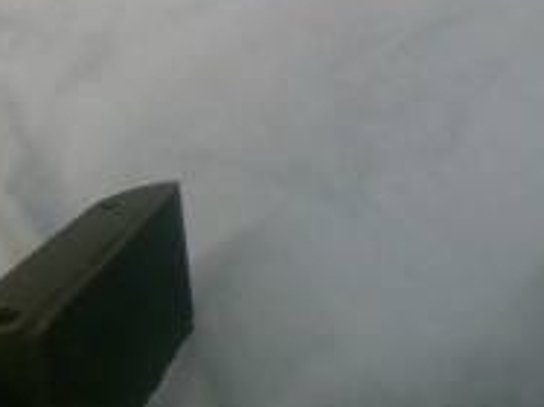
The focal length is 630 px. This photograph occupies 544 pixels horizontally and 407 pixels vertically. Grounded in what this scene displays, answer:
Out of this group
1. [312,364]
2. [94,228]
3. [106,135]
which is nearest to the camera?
[94,228]

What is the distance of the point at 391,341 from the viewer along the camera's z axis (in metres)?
0.108

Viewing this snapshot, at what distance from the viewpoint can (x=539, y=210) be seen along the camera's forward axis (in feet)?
0.368

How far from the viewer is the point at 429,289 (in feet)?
0.361

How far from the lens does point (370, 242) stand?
0.376 feet

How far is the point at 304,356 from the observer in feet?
0.358

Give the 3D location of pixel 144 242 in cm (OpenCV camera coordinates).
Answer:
(-1.5, 0.5, 8.2)

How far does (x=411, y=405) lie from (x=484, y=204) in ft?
0.126

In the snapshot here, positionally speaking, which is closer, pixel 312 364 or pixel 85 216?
pixel 85 216

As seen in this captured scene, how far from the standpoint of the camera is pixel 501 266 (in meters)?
0.109

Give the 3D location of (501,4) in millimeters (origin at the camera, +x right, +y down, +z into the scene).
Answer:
(50, -44, 129)

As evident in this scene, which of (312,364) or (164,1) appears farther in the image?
(164,1)

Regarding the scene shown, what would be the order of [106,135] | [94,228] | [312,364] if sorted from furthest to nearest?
[106,135]
[312,364]
[94,228]

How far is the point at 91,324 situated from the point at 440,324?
0.060 metres

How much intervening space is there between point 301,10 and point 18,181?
6.5 cm

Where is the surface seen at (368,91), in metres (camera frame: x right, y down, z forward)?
(0.020, -0.023, 0.126)

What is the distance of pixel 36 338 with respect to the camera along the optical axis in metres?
0.063

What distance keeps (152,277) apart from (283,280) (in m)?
0.035

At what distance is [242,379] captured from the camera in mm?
109

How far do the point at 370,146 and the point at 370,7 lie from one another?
3.4cm

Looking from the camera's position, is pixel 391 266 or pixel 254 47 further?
pixel 254 47

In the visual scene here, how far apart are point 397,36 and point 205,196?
5.2 centimetres

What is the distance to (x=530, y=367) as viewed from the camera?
0.337 feet
